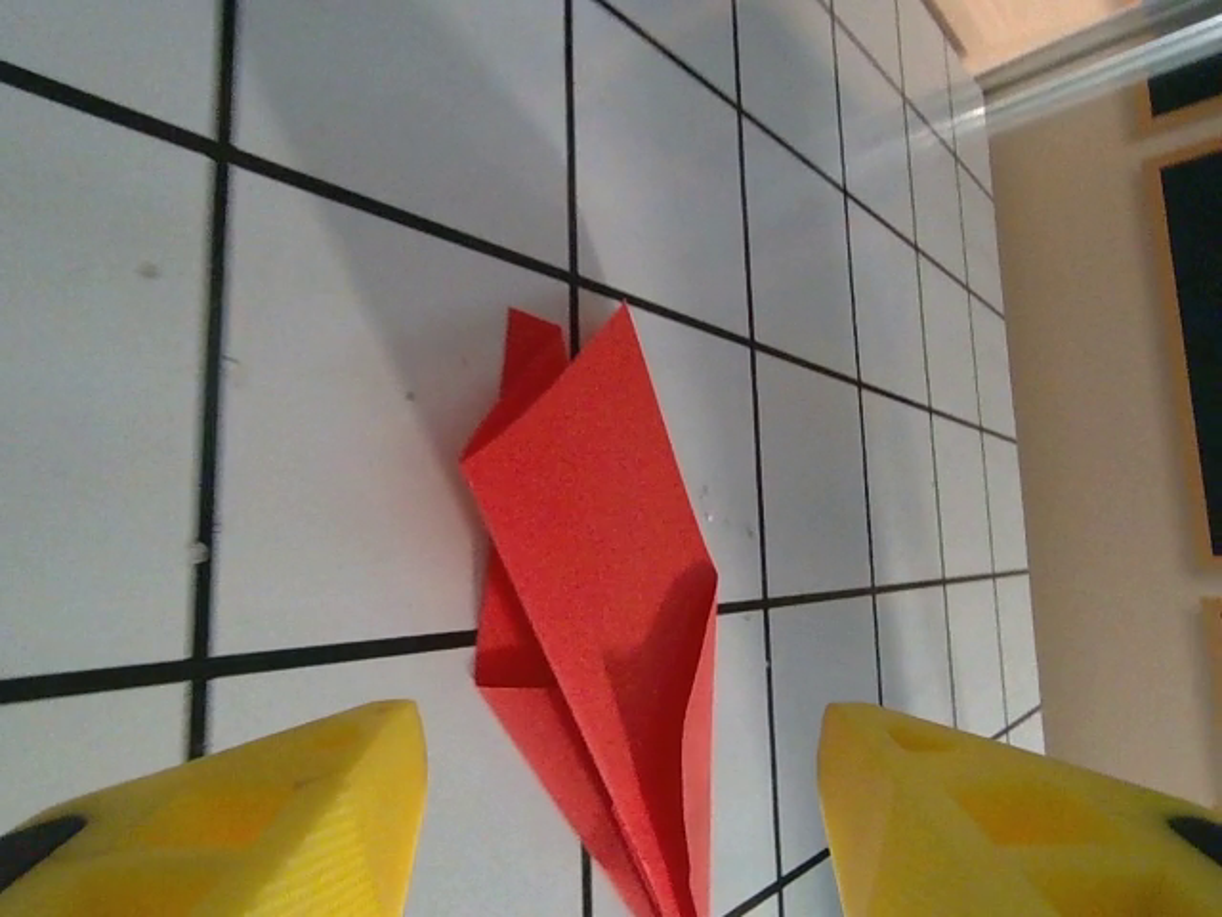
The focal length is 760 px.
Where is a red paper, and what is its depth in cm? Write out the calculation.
Location: (600, 593)
Opposite edges: (578, 355), (611, 880)
Size in the image = √((611 - 578)² + (880 - 355)²) = 526 px
Real size ≈ 14.6 cm
Distance = focal length × real size / size in the image = 760 × 14.6 / 526 = 21.1 cm
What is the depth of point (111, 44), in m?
0.136
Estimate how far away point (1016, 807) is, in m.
0.071
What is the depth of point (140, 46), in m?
0.139
